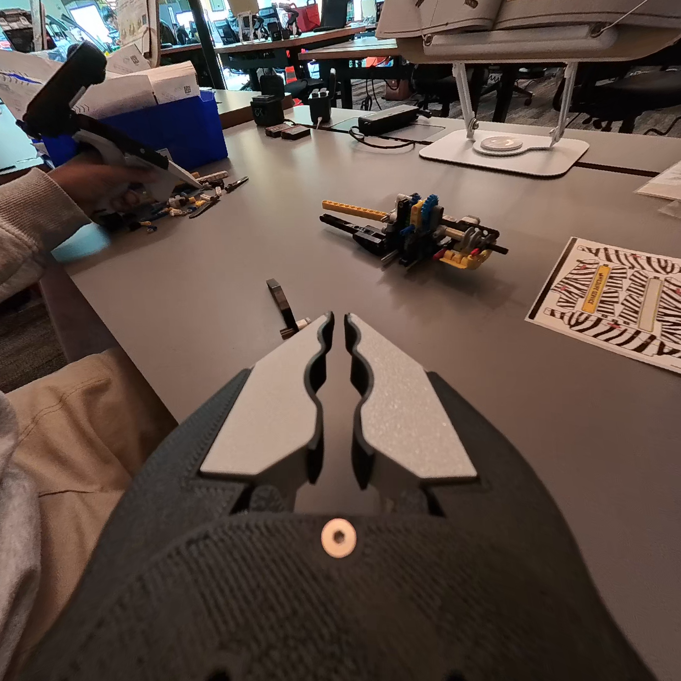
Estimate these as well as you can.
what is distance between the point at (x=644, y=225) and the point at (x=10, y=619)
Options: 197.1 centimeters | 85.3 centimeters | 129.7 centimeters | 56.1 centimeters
56.1 centimeters
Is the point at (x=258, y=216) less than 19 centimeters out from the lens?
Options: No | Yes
No
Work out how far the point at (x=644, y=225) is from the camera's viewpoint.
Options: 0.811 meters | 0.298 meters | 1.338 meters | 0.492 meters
0.298 meters
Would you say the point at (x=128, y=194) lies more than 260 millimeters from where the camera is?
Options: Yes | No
Yes
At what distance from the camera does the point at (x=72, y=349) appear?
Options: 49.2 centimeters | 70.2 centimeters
70.2 centimeters
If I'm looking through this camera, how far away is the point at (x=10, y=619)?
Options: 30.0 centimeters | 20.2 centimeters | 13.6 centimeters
13.6 centimeters
